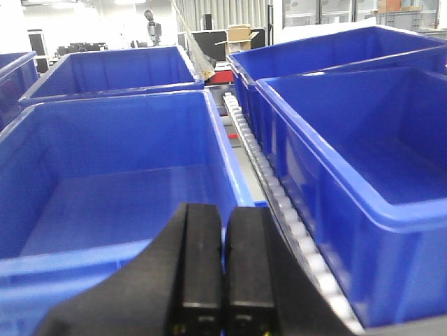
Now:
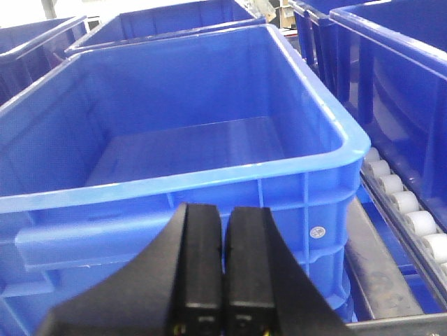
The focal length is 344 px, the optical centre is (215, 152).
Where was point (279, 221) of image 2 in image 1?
hidden
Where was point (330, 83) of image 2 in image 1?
[257, 136]
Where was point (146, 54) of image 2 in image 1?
[97, 109]
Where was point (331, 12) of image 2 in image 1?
[256, 83]
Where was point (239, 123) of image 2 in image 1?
[180, 170]
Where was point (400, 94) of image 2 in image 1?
[301, 161]
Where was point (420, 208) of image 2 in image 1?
[316, 251]
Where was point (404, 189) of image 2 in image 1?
[306, 233]
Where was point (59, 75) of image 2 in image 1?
[15, 129]
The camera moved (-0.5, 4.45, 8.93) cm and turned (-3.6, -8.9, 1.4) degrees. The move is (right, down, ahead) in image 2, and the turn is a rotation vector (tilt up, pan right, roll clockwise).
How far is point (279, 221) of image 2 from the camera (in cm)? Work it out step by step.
In image 1: hidden, so can't triangulate
Estimated depth ≈ 21.7 cm
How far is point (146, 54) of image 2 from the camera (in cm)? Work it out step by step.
In image 1: (97, 109)
Lens distortion: small
With the camera's turn undone = (97, 109) rotated by (3.6, 8.9, -1.4) degrees = (152, 91)
Disparity in y = 91 − 54 = 37 px
Pixels from centre = 91 − 152 = -61 px
Depth = (focal length × move down − pixels from centre × move ahead) ÷ disparity = (344 × 4.45 − (-61) × 8.93) ÷ 37 = (1530.8 − (-544.73)) ÷ 37 = 2075.53 ÷ 37 = 56.1 cm
